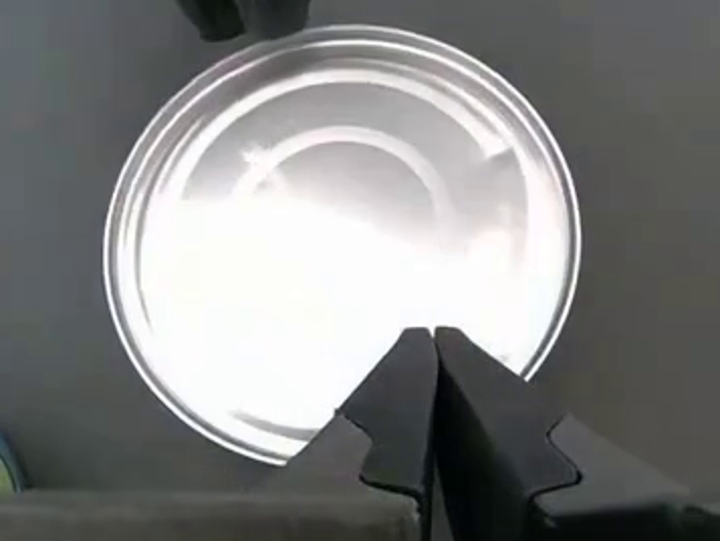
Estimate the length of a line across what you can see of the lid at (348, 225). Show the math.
Actual size ≈ 8.3 cm
Edges: (113, 308), (558, 152)
Size in pixels = √((558 - 113)² + (308 - 152)²) = 472 px
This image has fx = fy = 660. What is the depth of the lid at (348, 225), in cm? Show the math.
Depth = focal length · actual size / size in pixels = 660 · 8.3 / 472 = 11.6 cm
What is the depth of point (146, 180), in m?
0.12
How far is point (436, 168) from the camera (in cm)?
11.8
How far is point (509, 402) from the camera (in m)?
0.08
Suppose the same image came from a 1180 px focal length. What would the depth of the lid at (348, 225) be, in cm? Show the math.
Depth = focal length · actual size / size in pixels = 1180 · 8.3 / 472 = 20.8 cm
